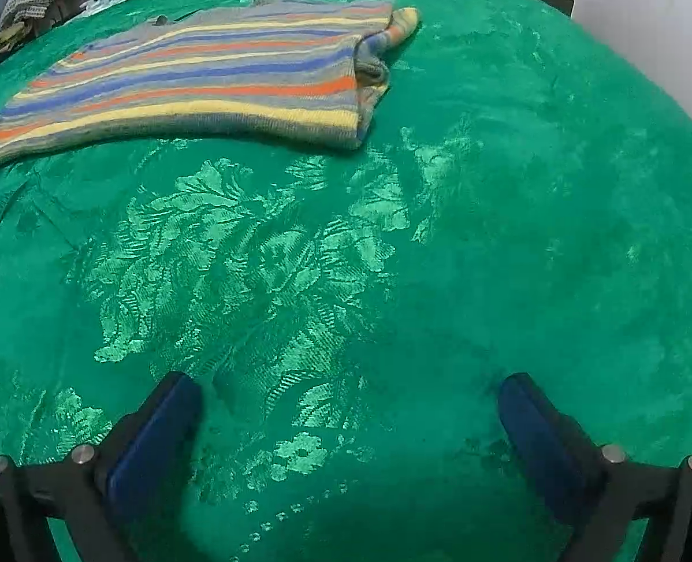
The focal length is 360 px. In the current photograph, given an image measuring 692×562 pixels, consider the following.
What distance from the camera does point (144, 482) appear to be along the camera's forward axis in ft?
0.213

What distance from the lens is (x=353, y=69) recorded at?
176 millimetres

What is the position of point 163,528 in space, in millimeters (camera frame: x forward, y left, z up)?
(74, 52, -71)

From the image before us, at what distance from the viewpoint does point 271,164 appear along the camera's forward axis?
0.491ft

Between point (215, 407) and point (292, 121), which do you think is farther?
point (292, 121)

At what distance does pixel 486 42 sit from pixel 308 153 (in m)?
0.206

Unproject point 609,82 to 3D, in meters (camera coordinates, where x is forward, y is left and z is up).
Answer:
(0.206, -0.221, 0.165)

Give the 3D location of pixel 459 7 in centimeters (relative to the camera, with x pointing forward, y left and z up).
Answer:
(29.6, -12.5, 29.9)

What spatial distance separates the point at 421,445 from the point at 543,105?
203 mm

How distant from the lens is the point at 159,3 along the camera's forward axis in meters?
0.511

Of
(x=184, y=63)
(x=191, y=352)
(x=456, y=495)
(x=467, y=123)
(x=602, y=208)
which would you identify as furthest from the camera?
(x=184, y=63)

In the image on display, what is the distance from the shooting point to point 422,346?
106 millimetres

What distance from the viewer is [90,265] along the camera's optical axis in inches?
4.83

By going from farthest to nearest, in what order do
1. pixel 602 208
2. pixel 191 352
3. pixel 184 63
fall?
pixel 184 63 → pixel 602 208 → pixel 191 352

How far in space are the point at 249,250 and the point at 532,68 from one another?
24.2 centimetres

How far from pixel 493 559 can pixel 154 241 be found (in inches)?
6.25

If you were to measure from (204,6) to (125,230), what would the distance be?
482 mm

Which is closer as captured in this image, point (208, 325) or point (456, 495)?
point (456, 495)

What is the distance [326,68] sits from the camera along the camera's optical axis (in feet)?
0.591

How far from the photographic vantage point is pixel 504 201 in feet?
0.446

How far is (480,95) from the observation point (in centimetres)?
17.9

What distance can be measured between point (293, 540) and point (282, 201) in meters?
0.118

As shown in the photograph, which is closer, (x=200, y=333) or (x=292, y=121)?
(x=200, y=333)
